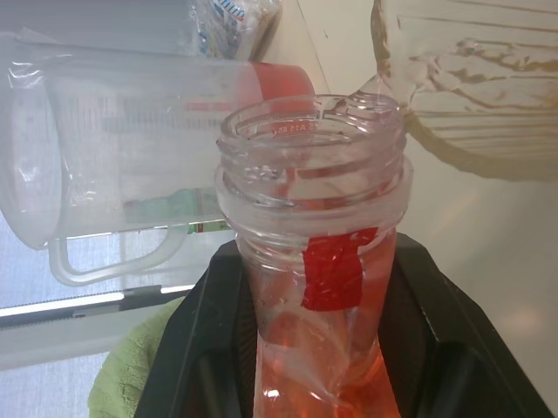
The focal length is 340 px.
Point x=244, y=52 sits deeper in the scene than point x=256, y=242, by 38.3cm.
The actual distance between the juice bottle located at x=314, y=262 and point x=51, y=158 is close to 27.1cm.
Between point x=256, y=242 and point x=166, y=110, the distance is 24.5cm.
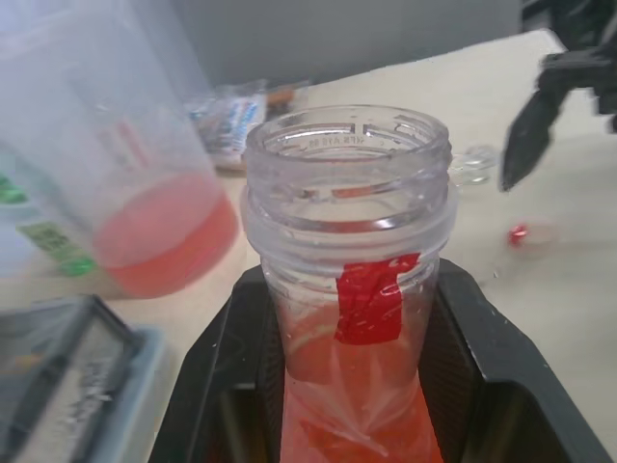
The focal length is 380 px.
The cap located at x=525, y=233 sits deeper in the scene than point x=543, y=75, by 10.2cm.
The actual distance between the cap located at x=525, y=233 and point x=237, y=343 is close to 31.4cm.
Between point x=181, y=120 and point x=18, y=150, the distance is 13.3cm.
